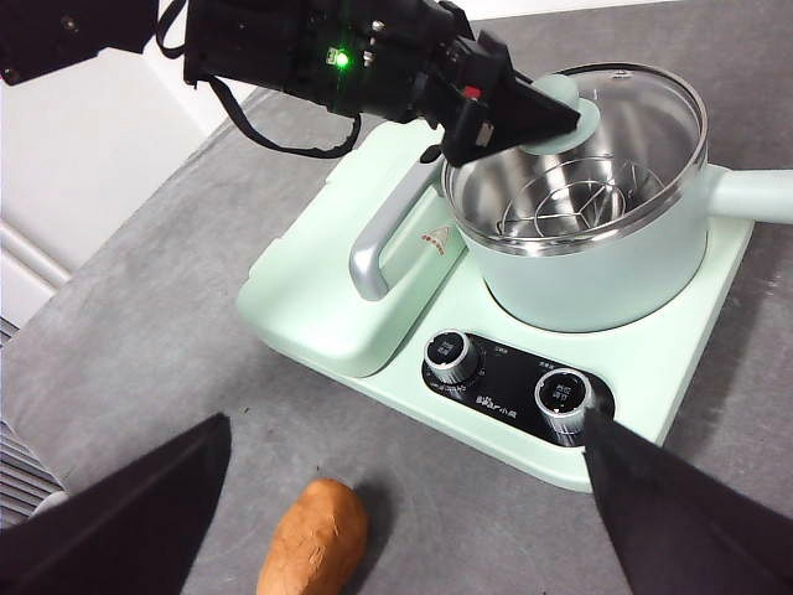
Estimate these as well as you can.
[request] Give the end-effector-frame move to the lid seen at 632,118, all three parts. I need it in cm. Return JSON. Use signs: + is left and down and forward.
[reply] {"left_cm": -14.1, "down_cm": -4.8, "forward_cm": 26.2}
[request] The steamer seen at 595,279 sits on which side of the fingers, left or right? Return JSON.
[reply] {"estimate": "right"}
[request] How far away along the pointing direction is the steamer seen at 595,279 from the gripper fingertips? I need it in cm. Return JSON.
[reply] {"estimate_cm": 19.8}
